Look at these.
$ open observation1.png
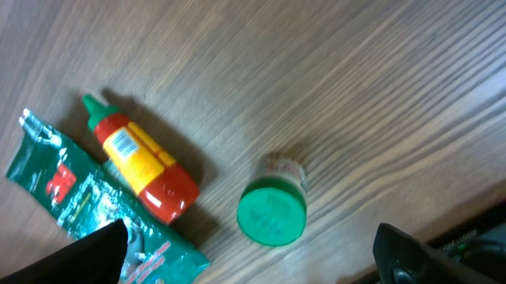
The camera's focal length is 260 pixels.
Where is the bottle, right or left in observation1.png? Left
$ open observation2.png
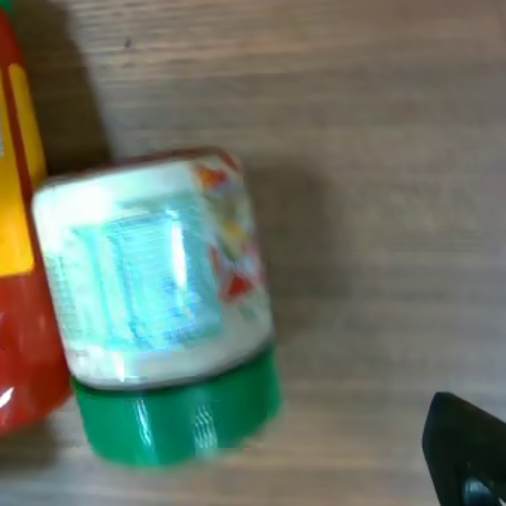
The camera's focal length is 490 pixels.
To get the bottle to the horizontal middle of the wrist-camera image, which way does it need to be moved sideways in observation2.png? Right
